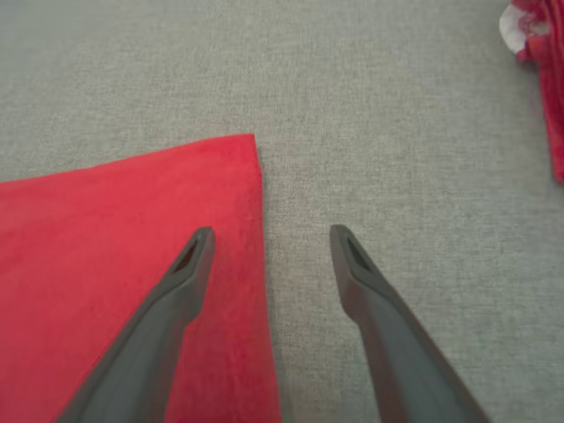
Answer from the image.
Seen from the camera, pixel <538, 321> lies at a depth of 12.1 cm.
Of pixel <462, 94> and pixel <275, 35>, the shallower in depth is pixel <462, 94>.
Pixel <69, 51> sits 20.6 cm from the camera.
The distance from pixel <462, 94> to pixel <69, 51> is 27.3 cm.
